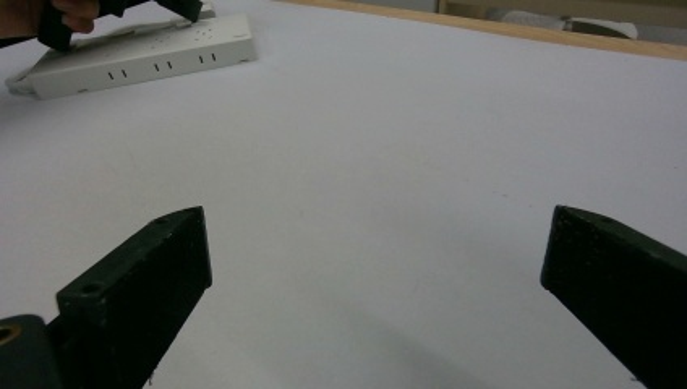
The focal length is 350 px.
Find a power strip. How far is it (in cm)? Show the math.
Position in the image: (146, 52)
Edges: (25, 75), (249, 33)
Apparent span = √((249 − 25)² + (75 − 33)²) = 228 px
Physical span ≈ 21.1 cm
Depth = focal length × physical span ÷ apparent span = 350 × 21.1 ÷ 228 = 32.4 cm
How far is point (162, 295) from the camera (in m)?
0.072
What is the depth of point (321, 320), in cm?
15.6
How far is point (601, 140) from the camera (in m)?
0.233
